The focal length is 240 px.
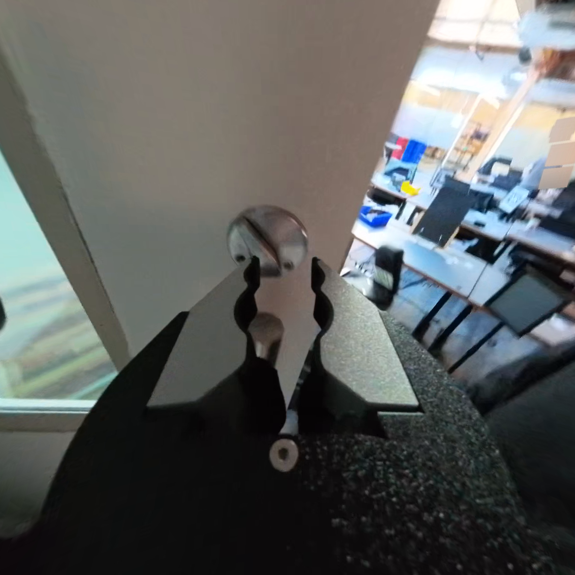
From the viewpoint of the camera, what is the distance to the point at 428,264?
6.302 ft

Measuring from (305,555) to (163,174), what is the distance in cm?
18.9

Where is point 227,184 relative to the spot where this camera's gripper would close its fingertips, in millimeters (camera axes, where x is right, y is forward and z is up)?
(-41, 13, 56)

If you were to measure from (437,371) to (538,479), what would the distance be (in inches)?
12.06

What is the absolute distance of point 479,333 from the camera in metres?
2.58

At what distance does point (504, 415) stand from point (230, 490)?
1.328ft

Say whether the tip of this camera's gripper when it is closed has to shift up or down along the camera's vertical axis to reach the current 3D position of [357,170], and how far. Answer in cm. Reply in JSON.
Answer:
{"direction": "up", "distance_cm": 6.4}

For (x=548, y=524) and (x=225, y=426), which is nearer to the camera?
(x=225, y=426)

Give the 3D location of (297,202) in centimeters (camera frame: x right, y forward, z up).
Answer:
(0.7, 17.5, 6.1)

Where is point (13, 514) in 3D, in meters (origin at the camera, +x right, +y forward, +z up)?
(-0.997, 0.876, -0.824)

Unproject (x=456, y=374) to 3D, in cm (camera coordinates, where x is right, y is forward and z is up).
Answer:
(146.2, 209.0, -75.6)

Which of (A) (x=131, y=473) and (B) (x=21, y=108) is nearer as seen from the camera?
(A) (x=131, y=473)

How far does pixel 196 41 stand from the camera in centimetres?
12.1

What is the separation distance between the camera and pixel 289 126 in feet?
0.48

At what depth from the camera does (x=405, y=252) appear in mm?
1998

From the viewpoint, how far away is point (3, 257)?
1.88m

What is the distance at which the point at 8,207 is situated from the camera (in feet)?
3.13

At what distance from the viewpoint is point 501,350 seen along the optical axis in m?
2.43

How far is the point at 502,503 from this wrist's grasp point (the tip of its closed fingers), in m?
0.13

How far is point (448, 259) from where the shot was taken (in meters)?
2.04

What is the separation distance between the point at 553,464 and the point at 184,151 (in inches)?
16.50

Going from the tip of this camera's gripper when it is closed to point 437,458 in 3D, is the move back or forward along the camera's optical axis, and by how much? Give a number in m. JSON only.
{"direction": "back", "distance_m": 0.100}

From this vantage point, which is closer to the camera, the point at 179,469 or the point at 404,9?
the point at 179,469

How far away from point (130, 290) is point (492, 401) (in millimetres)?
471

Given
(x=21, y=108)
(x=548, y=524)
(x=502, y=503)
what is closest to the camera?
(x=502, y=503)

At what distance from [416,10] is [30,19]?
18.4 centimetres

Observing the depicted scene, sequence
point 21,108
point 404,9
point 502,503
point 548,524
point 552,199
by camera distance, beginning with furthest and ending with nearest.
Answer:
1. point 552,199
2. point 548,524
3. point 21,108
4. point 404,9
5. point 502,503
